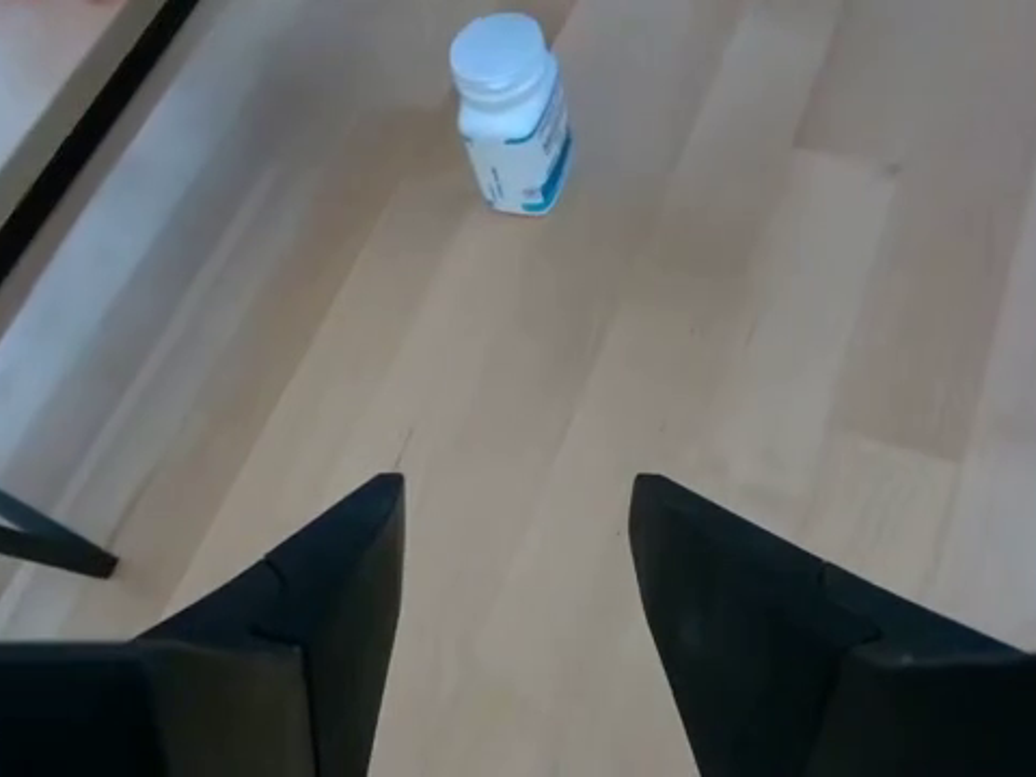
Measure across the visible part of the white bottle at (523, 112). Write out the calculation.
True span ≈ 5.1 cm
Endpoints: (458, 125), (564, 105)
Span in the image = √((564 - 458)² + (125 - 105)²) = 108 px
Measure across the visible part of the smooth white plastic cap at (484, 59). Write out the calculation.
True span ≈ 3.9 cm
Endpoints: (451, 66), (544, 47)
Span in the image = √((544 - 451)² + (66 - 47)²) = 95 px
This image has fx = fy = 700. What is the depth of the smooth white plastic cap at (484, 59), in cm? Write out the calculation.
Distance from the camera = focal length · true span / span in the image = 700 · 3.9 / 95 = 28.7 cm
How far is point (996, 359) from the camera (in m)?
0.264
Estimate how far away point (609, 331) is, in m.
0.315
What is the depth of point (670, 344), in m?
0.304
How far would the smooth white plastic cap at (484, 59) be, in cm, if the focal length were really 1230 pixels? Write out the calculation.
Distance from the camera = focal length · true span / span in the image = 1230 · 3.9 / 95 = 50.5 cm
